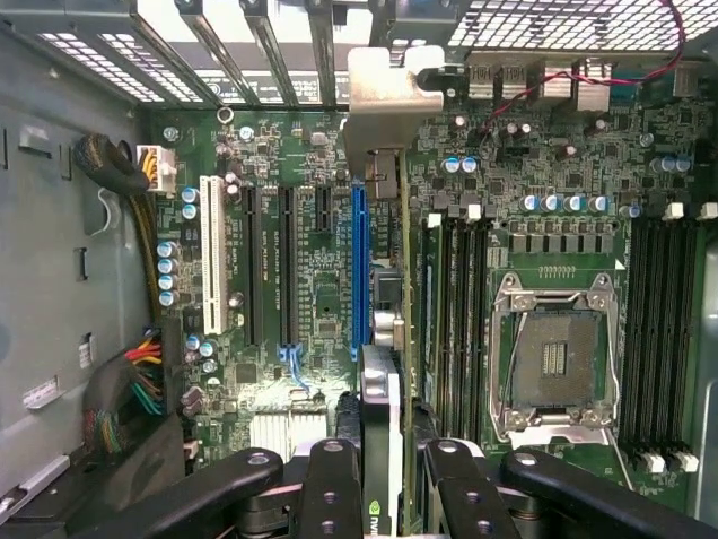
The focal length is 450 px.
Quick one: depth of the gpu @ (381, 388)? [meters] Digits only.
0.132
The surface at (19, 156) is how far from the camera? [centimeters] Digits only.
15.7
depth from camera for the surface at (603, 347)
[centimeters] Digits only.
26.4
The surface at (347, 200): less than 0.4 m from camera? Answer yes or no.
yes
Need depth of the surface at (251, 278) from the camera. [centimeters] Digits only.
25.0
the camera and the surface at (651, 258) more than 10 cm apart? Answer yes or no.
yes
